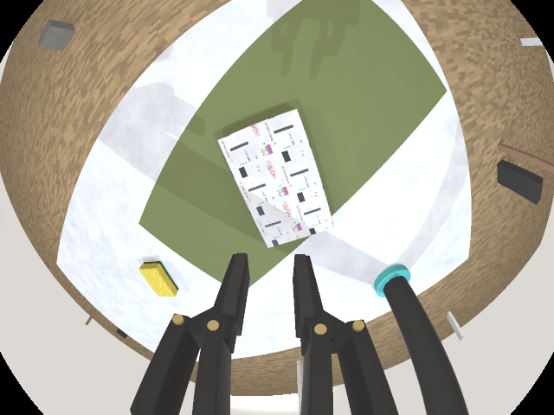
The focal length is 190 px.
<question>Which is nearer to us in this shot, the sponge located at (x=158, y=278) or the box located at (x=279, y=178)?</question>
<answer>The box</answer>
<question>Which is nearer to us in this shot, the spot at (x=211, y=193) or the spot at (x=215, y=93)?</question>
<answer>The spot at (x=215, y=93)</answer>
<question>Which is nearer to us in this shot, the spot at (x=211, y=172) or the spot at (x=243, y=244)?</question>
<answer>The spot at (x=211, y=172)</answer>
<question>What's the range from the camera to the spot at (x=204, y=217) (centimetres)? A rough figure will do.</question>
<answer>31 centimeters</answer>
<question>Say the depth of the spot at (x=441, y=175). Answer in centimetres. A rough figure will do.</question>
<answer>27 centimeters</answer>
<question>Depth estimate for the spot at (x=234, y=233), please. Answer in centimetres. A rough figure will do.</question>
<answer>32 centimeters</answer>
